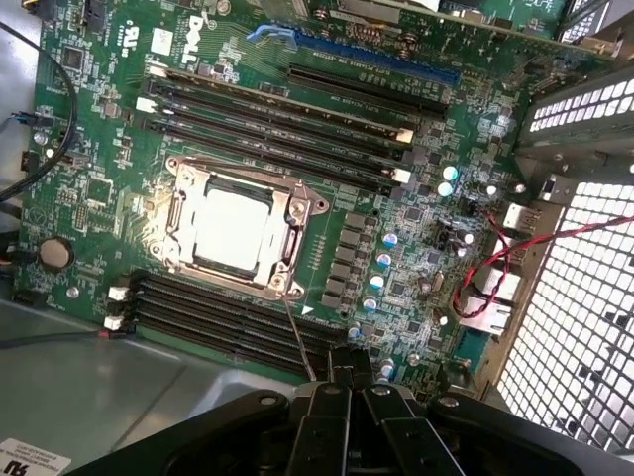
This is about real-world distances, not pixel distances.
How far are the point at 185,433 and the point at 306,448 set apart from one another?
0.089ft

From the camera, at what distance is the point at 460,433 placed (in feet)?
0.305

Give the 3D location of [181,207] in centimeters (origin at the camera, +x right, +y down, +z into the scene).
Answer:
(-8.3, -2.1, 23.8)

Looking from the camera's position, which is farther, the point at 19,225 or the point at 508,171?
the point at 19,225

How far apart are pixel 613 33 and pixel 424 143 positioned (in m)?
0.094

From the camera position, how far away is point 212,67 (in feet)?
0.746

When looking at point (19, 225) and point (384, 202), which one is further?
point (19, 225)

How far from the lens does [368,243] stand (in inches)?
9.29

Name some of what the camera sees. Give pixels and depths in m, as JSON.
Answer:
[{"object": "thin metal lever", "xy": [297, 336], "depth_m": 0.246}, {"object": "green motherboard", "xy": [89, 189], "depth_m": 0.249}, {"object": "metal-framed socket", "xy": [179, 208], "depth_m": 0.239}, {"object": "cpu", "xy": [233, 225], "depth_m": 0.235}]

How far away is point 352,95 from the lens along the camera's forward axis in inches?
8.56

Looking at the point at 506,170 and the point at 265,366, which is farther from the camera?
the point at 265,366

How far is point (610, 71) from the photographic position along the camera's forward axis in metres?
0.145

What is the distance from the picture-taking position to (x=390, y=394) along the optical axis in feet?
0.356

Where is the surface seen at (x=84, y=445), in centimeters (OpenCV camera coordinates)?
(-10.4, 9.2, 17.4)

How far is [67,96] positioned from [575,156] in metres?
0.285

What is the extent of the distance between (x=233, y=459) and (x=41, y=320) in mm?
230

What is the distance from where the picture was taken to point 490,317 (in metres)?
0.207

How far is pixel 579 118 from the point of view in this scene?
0.157 m
